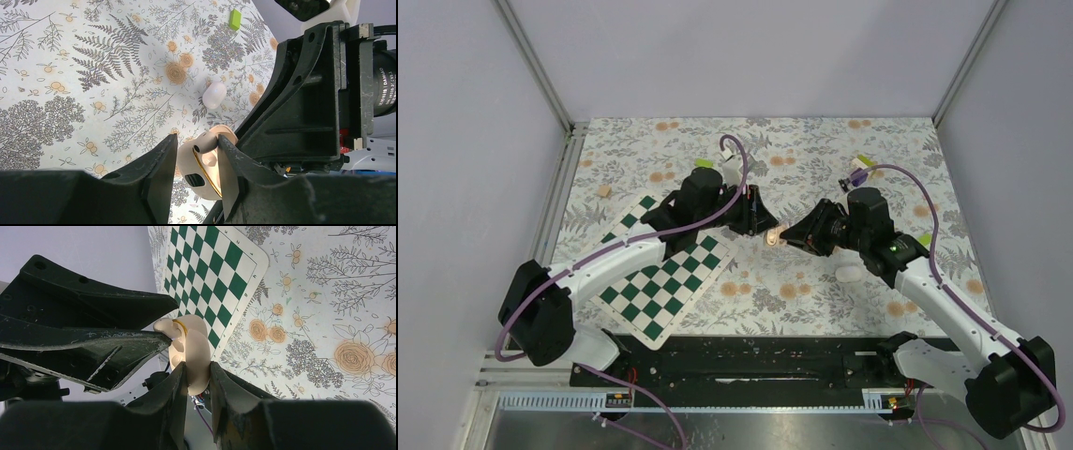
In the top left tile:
lateral move to align with the green block seen at (x=235, y=20):
3.6 in to the right
fingers to the green block seen at (x=235, y=20) forward along the gripper's axis:
16.7 in
